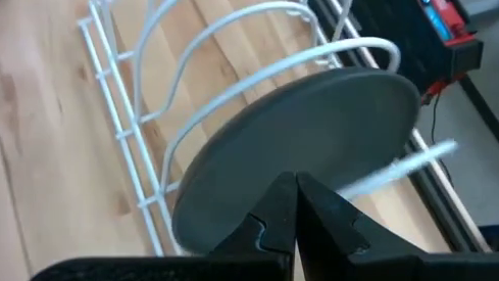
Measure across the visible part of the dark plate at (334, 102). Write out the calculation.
Actual size ≈ 16.2 cm
Opposite edges: (178, 201), (415, 87)
Size in the image = sqrt((415 - 178)^2 + (201 - 87)^2) = 263 px
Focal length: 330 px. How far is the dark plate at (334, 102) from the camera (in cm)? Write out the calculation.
Distance from the camera = focal length * actual size / size in the image = 330 * 16.2 / 263 = 20.3 cm
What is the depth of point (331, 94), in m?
0.18
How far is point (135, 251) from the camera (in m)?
0.29
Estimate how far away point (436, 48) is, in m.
1.09
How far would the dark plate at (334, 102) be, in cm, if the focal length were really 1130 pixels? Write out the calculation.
Distance from the camera = focal length * actual size / size in the image = 1130 * 16.2 / 263 = 69.6 cm
